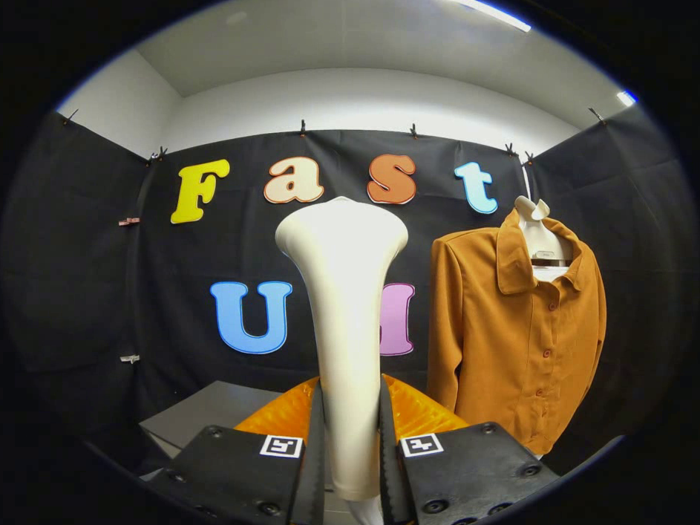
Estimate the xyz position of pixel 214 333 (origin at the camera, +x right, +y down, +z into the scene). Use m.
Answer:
(-0.580, 0.342, 0.887)

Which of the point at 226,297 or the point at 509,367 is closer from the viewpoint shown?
the point at 509,367

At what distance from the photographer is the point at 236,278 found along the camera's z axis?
2.975 ft

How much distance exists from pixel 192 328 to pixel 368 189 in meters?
1.031

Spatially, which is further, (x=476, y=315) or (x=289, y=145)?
(x=289, y=145)

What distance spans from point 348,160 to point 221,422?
111.8cm

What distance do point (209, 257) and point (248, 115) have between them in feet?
2.949

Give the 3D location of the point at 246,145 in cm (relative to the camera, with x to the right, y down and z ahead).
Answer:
(-48.6, -64.0, 95.5)

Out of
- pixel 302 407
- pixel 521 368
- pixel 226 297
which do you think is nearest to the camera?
pixel 302 407

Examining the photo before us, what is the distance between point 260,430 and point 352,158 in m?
1.085

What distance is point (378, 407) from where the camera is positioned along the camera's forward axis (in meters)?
0.105

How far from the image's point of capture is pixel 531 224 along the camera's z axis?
0.332 m

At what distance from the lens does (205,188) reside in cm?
92.2

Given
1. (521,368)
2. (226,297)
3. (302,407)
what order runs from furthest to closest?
(226,297) → (521,368) → (302,407)

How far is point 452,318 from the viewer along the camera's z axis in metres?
0.324

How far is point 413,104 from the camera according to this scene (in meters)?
1.057

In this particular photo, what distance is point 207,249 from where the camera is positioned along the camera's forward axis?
0.910 metres

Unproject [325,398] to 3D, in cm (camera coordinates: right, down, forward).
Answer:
(-1.3, 8.0, 10.7)

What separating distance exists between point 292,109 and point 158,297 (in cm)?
127.1

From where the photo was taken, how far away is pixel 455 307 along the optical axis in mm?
321

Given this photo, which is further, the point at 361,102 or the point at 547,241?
the point at 361,102

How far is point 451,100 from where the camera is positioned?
1.080 meters

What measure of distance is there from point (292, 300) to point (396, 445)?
87.6 cm
